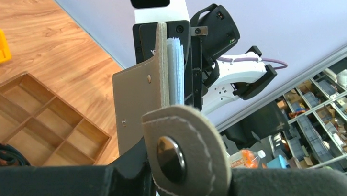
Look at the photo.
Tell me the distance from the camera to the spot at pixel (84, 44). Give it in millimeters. 769 millimeters or so.
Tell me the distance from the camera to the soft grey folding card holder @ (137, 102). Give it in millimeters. 143 millimeters or so.
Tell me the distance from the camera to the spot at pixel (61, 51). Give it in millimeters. 665 millimeters or so.
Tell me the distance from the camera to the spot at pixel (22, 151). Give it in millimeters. 414 millimeters or so.
